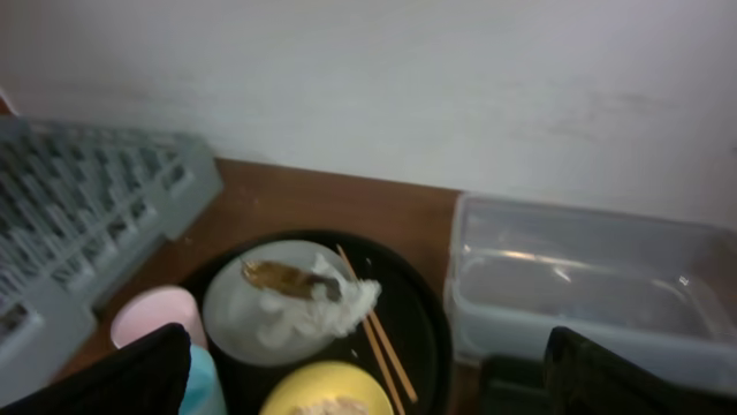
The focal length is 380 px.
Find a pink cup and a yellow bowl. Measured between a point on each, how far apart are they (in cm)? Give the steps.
Pink cup: at (165, 304), depth ≈ 38.8 cm
Yellow bowl: at (328, 379), depth ≈ 36.3 cm
Gap across the image ≈ 18.5 cm
Depth gap = 38.8 - 36.3 = 2.5 cm
Straight-line distance = sqrt(gap across the image^2 + depth gap^2) = sqrt(18.5^2 + 2.5^2) = 18.7 cm
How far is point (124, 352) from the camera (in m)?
0.074
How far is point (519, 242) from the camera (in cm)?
51.2
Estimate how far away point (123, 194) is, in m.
0.617
